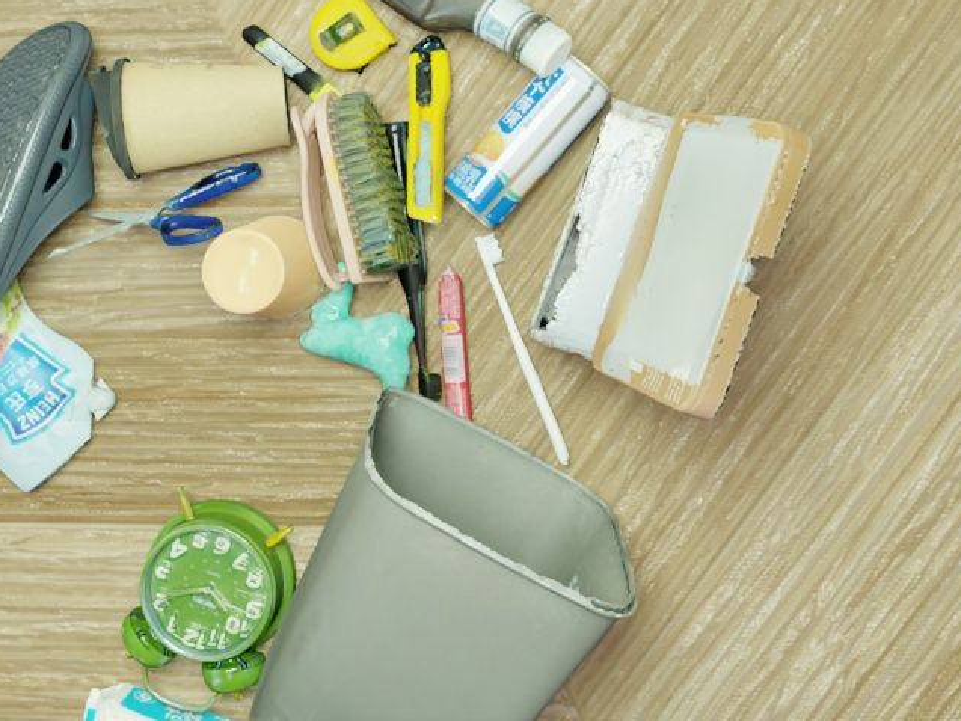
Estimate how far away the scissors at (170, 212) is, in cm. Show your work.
Opposite edges: (53, 250), (247, 185)
Physical size across the line of sight ≈ 15.2 cm
Size in the image = √((247 - 53)² + (250 - 185)²) = 205 px
Focal length ≈ 1380 px
Distance = focal length · physical size / size in the image = 1380 · 15.2 / 205 = 102.3 cm
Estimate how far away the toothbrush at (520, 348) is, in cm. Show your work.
Opposite edges: (484, 235), (567, 465)
Physical size across the line of sight ≈ 18.3 cm
Size in the image = √((567 - 484)² + (465 - 235)²) = 245 px
Distance = focal length · physical size / size in the image = 1380 · 18.3 / 245 = 103.1 cm
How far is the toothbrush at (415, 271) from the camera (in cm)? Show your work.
Opposite edges: (397, 122), (427, 397)
Physical size across the line of sight ≈ 20.8 cm
Size in the image = √((427 - 397)² + (397 - 122)²) = 277 px
Distance = focal length · physical size / size in the image = 1380 · 20.8 / 277 = 103.6 cm
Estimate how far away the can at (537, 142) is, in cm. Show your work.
Opposite edges: (590, 69), (465, 209)
Physical size across the line of sight ≈ 13.8 cm
Size in the image = √((590 - 465)² + (209 - 69)²) = 188 px
Distance = focal length · physical size / size in the image = 1380 · 13.8 / 188 = 101.3 cm
